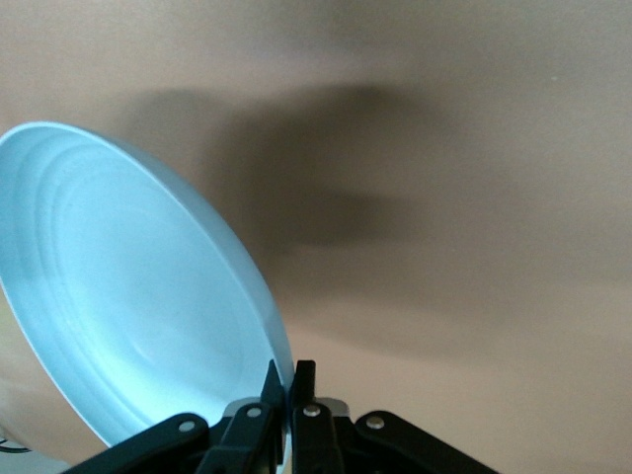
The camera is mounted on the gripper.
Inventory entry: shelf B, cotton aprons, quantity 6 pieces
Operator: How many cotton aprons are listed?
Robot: 6 pieces
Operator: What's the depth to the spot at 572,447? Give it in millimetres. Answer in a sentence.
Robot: It's about 302 mm away.
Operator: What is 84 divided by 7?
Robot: 84 divided by 7 is 12.
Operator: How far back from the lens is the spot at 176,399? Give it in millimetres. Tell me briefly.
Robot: Roughly 218 mm from the viewpoint.
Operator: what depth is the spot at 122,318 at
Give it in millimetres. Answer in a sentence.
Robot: The spot at 122,318 sits about 218 mm away.
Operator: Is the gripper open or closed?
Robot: Closed on the dish's rim.
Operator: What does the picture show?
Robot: Black gripper fingers hold the rim of a light blue round dish, with a shadow on the plain beige surface behind it.
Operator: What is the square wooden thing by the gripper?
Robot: The thing by the gripper is round and light blue, and it doesn't look wooden.
